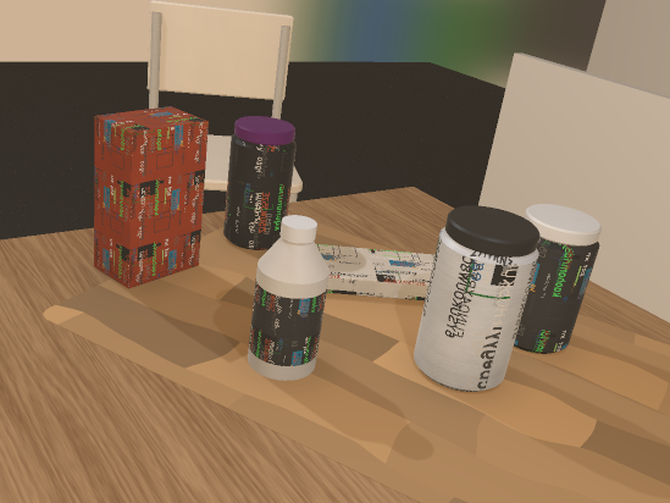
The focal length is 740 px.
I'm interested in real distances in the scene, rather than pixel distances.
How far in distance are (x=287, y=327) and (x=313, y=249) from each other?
7.0 cm

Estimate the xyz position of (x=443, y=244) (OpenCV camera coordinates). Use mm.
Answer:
(94, -6, 641)

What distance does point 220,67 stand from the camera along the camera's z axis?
2.243 m

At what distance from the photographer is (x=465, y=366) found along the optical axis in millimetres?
657

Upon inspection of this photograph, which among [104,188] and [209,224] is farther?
[209,224]

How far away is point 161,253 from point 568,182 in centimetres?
67.6

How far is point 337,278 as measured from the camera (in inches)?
31.63

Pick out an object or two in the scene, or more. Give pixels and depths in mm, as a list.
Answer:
- jar [557,276]: 712 mm
- box [148,193]: 730 mm

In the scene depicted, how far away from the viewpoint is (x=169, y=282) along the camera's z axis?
0.782m

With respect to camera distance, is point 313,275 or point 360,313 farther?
point 360,313

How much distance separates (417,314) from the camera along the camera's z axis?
0.795 metres

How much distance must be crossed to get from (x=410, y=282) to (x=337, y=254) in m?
0.095

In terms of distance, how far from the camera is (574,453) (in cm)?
61.5

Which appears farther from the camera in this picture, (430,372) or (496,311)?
(430,372)

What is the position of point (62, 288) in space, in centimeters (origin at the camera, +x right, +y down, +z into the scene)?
(-27.3, 3.7, 74.0)

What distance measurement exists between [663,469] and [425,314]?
233mm

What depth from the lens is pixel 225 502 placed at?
20.12 inches

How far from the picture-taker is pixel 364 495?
53.7cm
